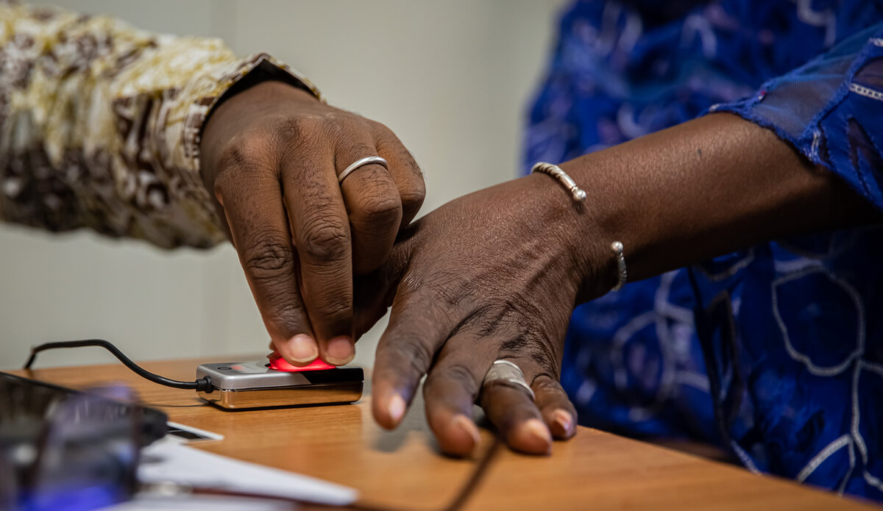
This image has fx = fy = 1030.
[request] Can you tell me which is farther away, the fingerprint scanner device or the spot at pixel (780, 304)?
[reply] The spot at pixel (780, 304).
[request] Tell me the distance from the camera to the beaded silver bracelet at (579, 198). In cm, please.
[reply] Approx. 42.3 cm.
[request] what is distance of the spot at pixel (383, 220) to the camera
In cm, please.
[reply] Approx. 38.6 cm.
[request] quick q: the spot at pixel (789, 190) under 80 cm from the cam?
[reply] Yep.
